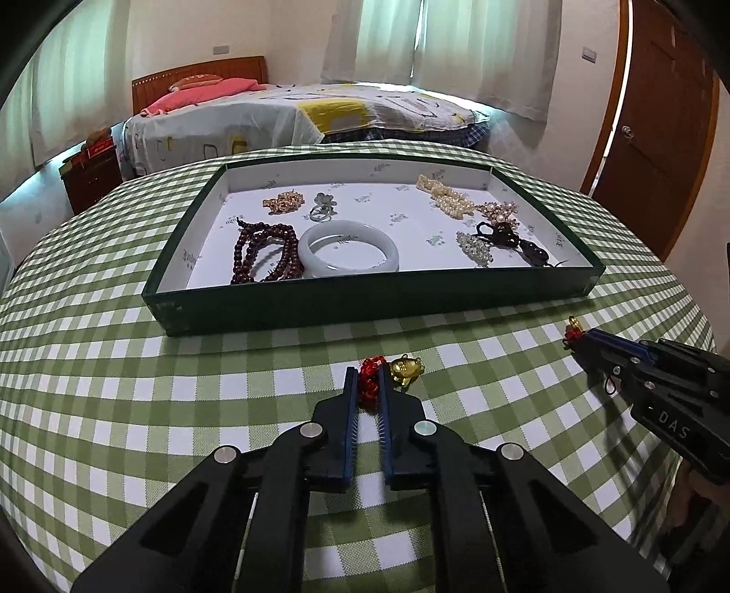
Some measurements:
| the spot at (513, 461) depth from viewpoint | 0.06 m. |
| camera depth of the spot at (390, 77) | 1.40 m. |
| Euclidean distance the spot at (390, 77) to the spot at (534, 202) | 1.82 m. |
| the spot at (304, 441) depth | 0.07 m. |
